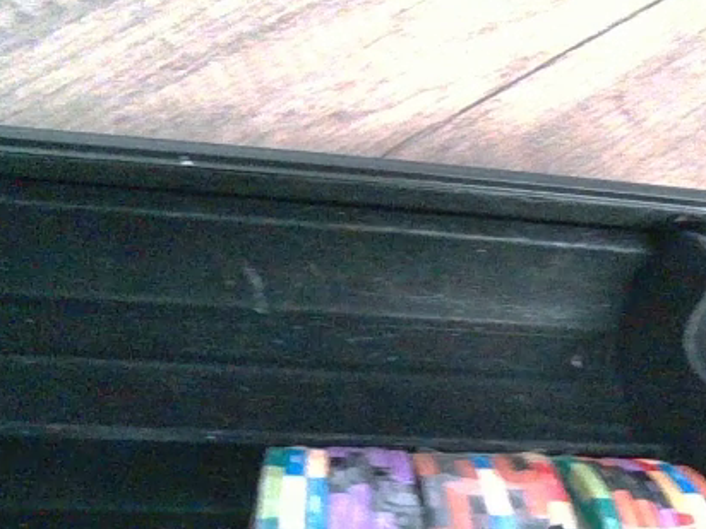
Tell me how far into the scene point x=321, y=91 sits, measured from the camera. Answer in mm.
173 millimeters.
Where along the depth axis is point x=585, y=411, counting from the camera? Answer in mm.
143 millimeters.
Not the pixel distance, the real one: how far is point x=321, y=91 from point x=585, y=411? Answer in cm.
10.0 centimeters.
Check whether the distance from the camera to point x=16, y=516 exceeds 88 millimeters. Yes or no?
Yes.
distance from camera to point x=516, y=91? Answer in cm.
17.9 centimeters.
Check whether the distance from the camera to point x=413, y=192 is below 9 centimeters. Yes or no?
No.
